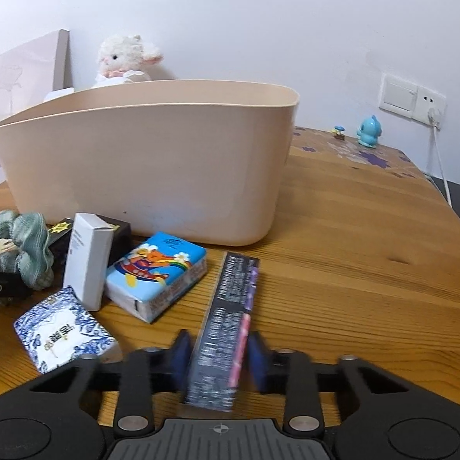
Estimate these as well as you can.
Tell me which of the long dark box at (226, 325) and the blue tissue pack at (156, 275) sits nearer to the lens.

the long dark box

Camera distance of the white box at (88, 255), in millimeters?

168 millimeters

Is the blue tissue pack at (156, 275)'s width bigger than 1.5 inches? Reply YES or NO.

YES

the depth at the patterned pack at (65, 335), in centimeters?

15 centimeters

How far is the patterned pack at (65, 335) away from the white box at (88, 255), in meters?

0.05 meters

